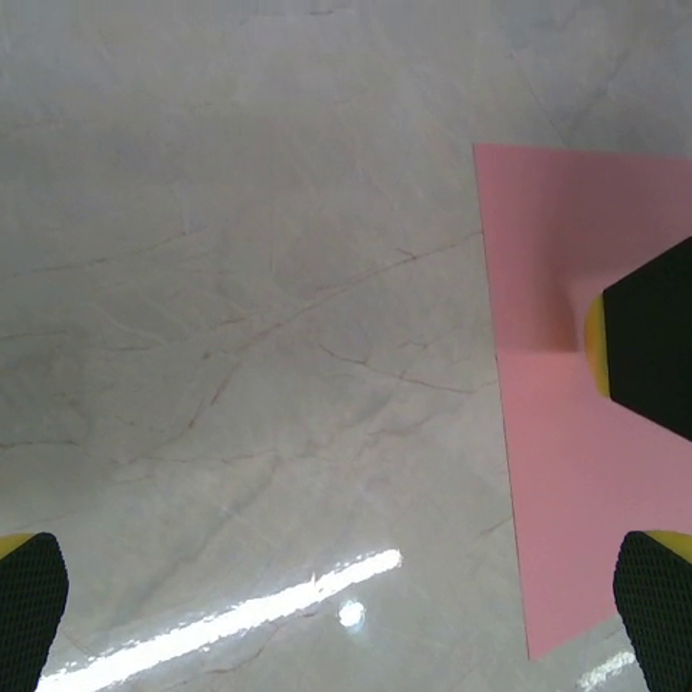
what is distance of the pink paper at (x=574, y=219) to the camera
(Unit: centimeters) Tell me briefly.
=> Along the camera's viewing axis, the pink paper at (x=574, y=219) is 22.5 cm out.
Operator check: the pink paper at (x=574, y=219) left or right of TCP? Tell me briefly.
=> With the gripper as reference, the pink paper at (x=574, y=219) sits to the right.
